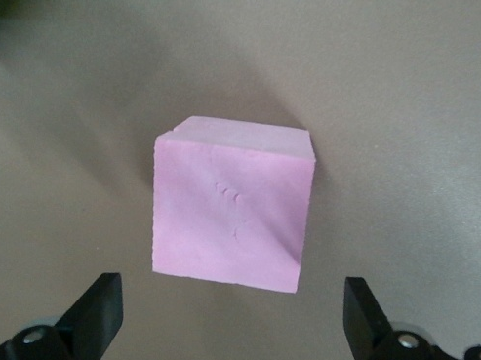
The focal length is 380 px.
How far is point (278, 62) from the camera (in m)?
0.195
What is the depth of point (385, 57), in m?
0.189
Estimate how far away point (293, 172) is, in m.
0.145
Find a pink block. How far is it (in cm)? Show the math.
Location: (233, 180)
Endpoints: (154, 191), (306, 212)
Apparent size = sqrt((306 - 154)^2 + (212 - 191)^2) = 153 px
Actual size ≈ 6.1 cm
Distance = focal length * actual size / apparent size = 380 * 6.1 / 153 = 15.2 cm
